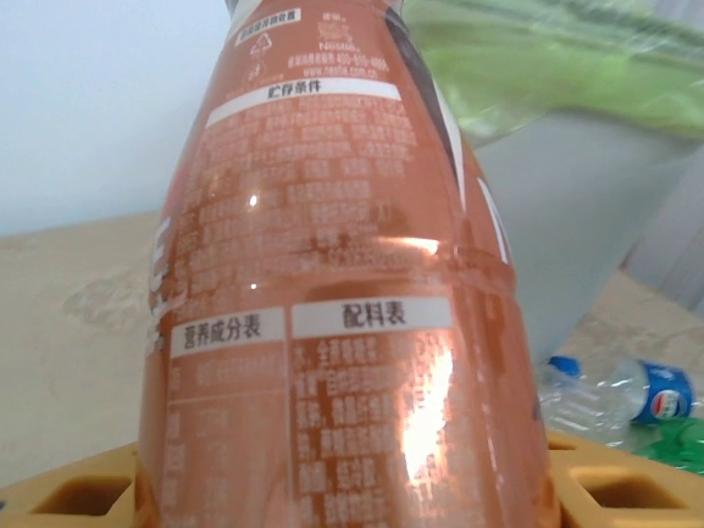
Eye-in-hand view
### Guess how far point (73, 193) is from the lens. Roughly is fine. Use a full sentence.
The camera sees point (73, 193) at a depth of 55 centimetres.

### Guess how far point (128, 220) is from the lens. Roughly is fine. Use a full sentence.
The camera sees point (128, 220) at a depth of 57 centimetres.

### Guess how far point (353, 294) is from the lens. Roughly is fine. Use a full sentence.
The camera sees point (353, 294) at a depth of 5 centimetres.

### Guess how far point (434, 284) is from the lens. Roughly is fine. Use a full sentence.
The camera sees point (434, 284) at a depth of 5 centimetres.

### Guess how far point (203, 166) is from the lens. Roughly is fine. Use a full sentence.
The camera sees point (203, 166) at a depth of 6 centimetres.

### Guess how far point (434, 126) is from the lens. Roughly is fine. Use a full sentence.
The camera sees point (434, 126) at a depth of 6 centimetres.

